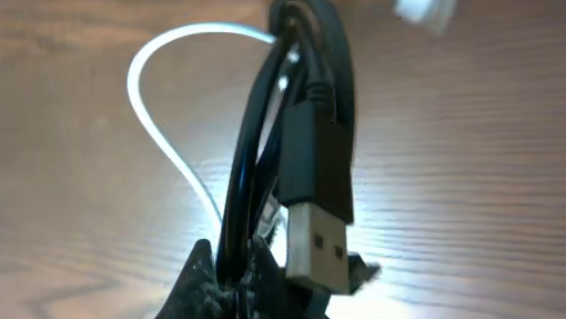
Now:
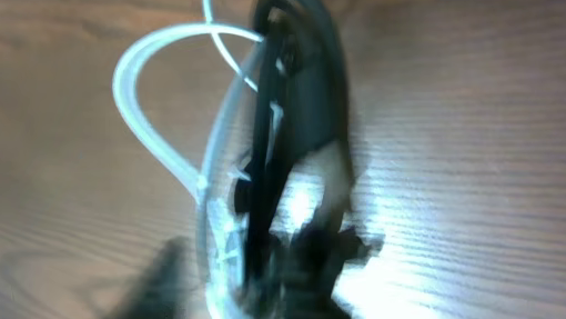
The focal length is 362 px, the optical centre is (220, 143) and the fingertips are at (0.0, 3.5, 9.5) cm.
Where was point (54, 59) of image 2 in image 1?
[8, 73]
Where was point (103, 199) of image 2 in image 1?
[58, 210]
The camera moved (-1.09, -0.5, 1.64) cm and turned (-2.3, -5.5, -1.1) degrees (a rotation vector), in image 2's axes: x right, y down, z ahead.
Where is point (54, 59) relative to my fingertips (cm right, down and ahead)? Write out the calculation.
Same point in image 1: (8, 73)
Lens distortion: small
With the camera's turn undone = (8, 73) rotated by (2.3, 5.5, 1.1) degrees = (52, 58)
Shift in x = 52 - 54 = -2 px, too small to triangulate
Estimated depth ≈ 26.9 cm
Right of the camera = (x - centre x) · depth / focal length = (54 - 220) · 26.9 / 362 = -12.3 cm
Down from the camera = (y - centre y) · depth / focal length = (59 - 143) · 26.9 / 362 = -6.2 cm
Offset = (right, down, depth) - fingertips = (-12.3, -6.2, 26.9) - (0.0, 3.5, 9.5) = (-12.3, -9.7, 17.4) cm
Is that point where the fingertips would close? no
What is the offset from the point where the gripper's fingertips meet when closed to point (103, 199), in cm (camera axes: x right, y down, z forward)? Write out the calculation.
Same point in image 1: (58, 210)
Lens distortion: small
With the camera's turn undone = (58, 210) rotated by (2.3, 5.5, 1.1) degrees = (98, 190)
Shift in y = 190 - 199 = -9 px, too small to triangulate
Estimated depth ≈ 28.4 cm
Right of the camera = (x - centre x) · depth / focal length = (103 - 220) · 28.4 / 362 = -9.2 cm
Down from the camera = (y - centre y) · depth / focal length = (199 - 143) · 28.4 / 362 = 4.4 cm
Offset = (right, down, depth) - fingertips = (-9.2, 4.4, 28.4) - (0.0, 3.5, 9.5) = (-9.2, 0.9, 18.9) cm
Is that point where the fingertips would close? no
